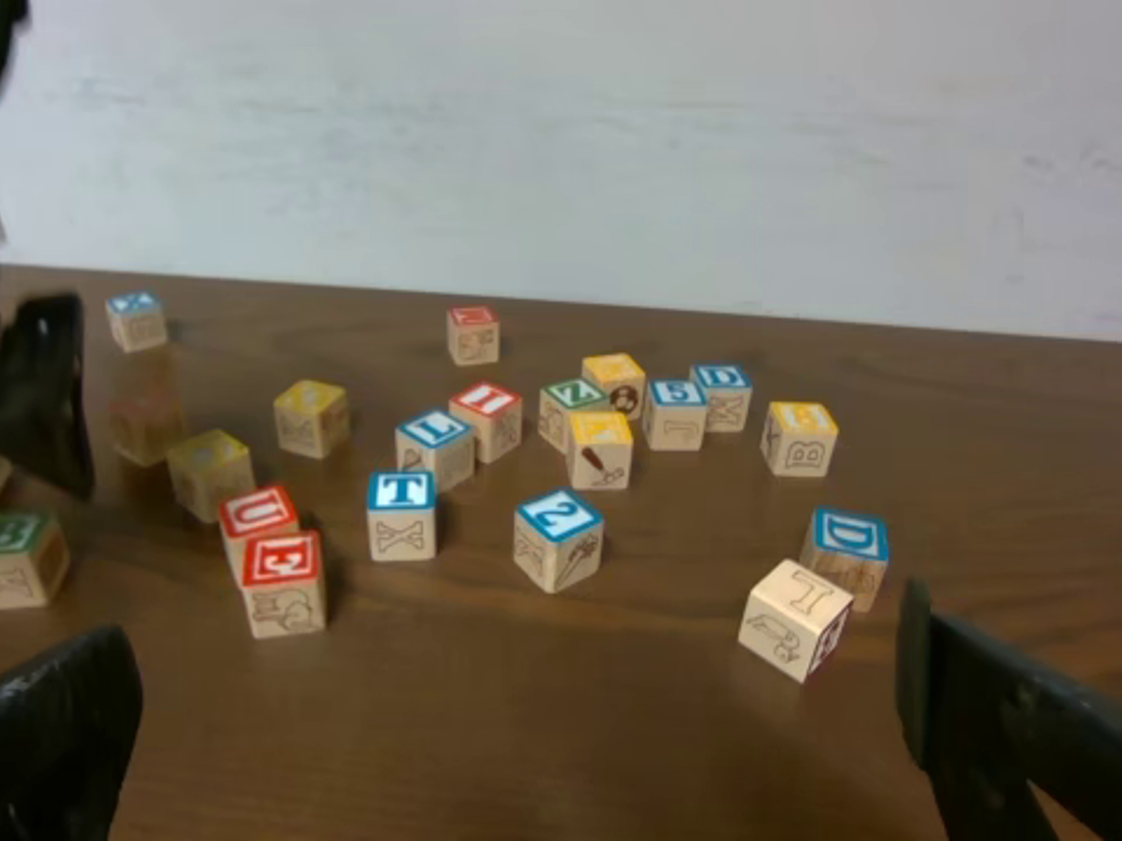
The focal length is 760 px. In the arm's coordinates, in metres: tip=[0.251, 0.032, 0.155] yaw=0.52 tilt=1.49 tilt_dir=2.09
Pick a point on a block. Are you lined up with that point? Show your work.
Block: pixel (795, 603)
Going straight down, the gripper lands: below the image
Offset right in the image ~ 0.111 m
Offset up in the image ~ 0.159 m
Image right, in the arm's axes = (cos(yaw), sin(yaw)) = (cos(0.52), sin(0.52)) = (0.868, 0.497)
Image up, in the arm's axes = (-sin(yaw), cos(yaw)) = (-0.497, 0.868)
Move = offset right * image right + offset up * image up = 0.111 * (0.868, 0.497) + 0.159 * (-0.497, 0.868) = (0.017, 0.193) m
New position = tip + move = (0.251, 0.032) + (0.017, 0.193) = (0.268, 0.225) m
Length of the move = sqrt(0.017**2 + 0.193**2) = 0.194 m
Lined up (within 0.02 m)? 0.194 >= 0.02, so no
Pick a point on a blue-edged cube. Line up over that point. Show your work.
Blue-edged cube: pixel (403, 491)
Going straight down, the gripper lands: below the image
Offset right in the image ~ -0.051 m
Offset up in the image ~ 0.221 m
Image right, in the arm's axes = (cos(yaw), sin(yaw)) = (cos(0.52), sin(0.52)) = (0.868, 0.497)
Image up, in the arm's axes = (-sin(yaw), cos(yaw)) = (-0.497, 0.868)
Move = offset right * image right + offset up * image up = -0.051 * (0.868, 0.497) + 0.221 * (-0.497, 0.868) = (-0.154, 0.166) m
New position = tip + move = (0.251, 0.032) + (-0.154, 0.166) = (0.097, 0.198) m
Length of the move = sqrt((-0.154)**2 + 0.166**2) = 0.226 m
Already lined up (within 0.02 m)? 0.226 >= 0.02, so no
